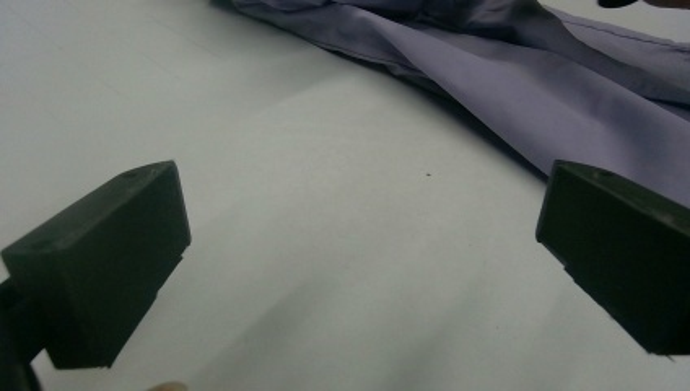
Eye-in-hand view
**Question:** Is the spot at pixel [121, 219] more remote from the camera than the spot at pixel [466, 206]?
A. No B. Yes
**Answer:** A. No

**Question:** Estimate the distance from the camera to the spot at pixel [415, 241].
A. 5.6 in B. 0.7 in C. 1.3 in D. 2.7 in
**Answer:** A. 5.6 in

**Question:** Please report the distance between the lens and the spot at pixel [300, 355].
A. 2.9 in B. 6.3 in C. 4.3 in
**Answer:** C. 4.3 in

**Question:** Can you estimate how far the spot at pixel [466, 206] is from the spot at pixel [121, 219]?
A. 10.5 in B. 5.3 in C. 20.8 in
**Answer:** B. 5.3 in

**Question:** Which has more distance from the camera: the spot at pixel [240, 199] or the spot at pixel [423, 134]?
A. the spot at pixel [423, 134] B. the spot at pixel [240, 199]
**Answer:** A. the spot at pixel [423, 134]

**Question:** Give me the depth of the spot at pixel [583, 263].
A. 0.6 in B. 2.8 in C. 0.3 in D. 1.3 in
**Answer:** B. 2.8 in

